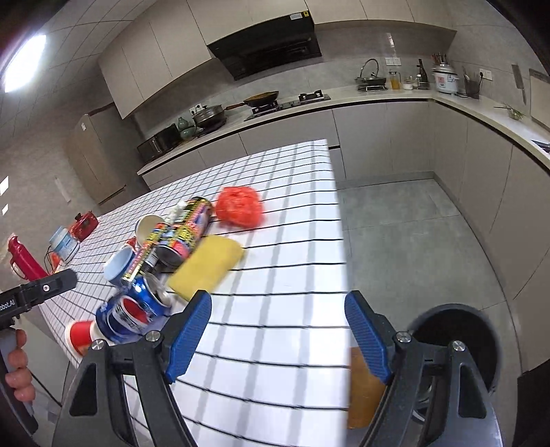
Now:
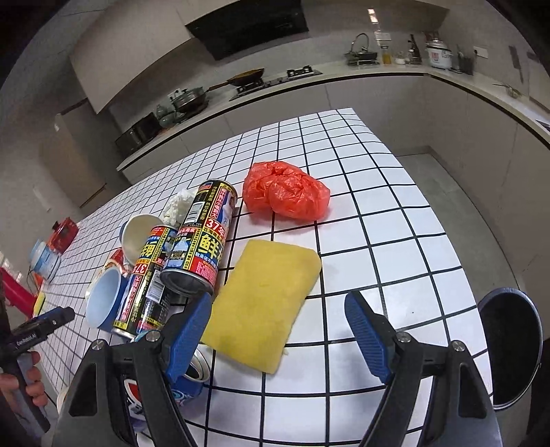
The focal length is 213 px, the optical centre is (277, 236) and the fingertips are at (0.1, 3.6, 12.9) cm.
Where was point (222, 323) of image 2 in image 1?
[181, 278]
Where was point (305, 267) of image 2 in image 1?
[232, 253]
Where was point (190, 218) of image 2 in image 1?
[178, 219]
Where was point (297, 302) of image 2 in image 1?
[221, 271]
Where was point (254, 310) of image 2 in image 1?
[198, 273]
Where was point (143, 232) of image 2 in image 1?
[150, 226]
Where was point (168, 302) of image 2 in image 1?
[159, 269]
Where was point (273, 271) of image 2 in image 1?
[214, 253]
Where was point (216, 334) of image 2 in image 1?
[177, 284]
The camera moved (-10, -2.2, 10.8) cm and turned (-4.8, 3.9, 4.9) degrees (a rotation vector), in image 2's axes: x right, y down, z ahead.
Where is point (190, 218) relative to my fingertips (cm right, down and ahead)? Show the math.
Same point in image 1: (178, 219)
Lens distortion: too large to triangulate
Estimated depth ~ 20.2 cm
Right of the camera ~ -8.8 cm
Down from the camera ~ -1.8 cm
Offset = (right, down, depth) - fingertips = (-8.8, -1.8, 20.2) - (0.1, 3.6, 12.9) = (-8.9, -5.4, 7.3) cm
Is that point where the fingertips would close? no
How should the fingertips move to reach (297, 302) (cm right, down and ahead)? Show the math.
Same point in image 1: (221, 271)
Lens distortion: small
Without the rotation = (221, 271) rotated by (4.8, -3.9, -4.9) degrees = (208, 259)
Disparity in x = 208 - 297 = -89 px
Pixels from centre = 208 - 277 = -69 px
Depth = (focal length * move right - pixels from centre * move ahead) / disparity = (213 * (-10) - (-69) * 10.8) / (-89) = (-2130 - (-745.2)) / (-89) = -1384.8 / (-89) = 15.6 cm
Right of the camera ~ 1.5 cm
Down from the camera ~ 5.0 cm
Offset = (right, down, depth) - fingertips = (1.5, 5.0, 15.6) - (0.1, 3.6, 12.9) = (1.4, 1.4, 2.7) cm
Is that point where the fingertips would close? no
